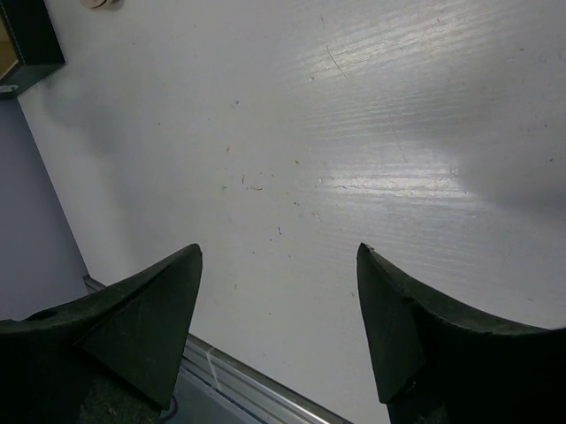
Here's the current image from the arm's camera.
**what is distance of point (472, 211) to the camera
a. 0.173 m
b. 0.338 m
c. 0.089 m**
a.

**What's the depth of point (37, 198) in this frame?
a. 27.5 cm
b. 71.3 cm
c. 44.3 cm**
b.

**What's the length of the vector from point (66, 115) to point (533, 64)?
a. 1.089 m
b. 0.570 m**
b.

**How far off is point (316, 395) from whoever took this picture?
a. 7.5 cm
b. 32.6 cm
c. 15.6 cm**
b.

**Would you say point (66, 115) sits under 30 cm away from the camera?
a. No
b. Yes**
a.

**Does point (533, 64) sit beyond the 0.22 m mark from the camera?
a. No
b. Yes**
a.

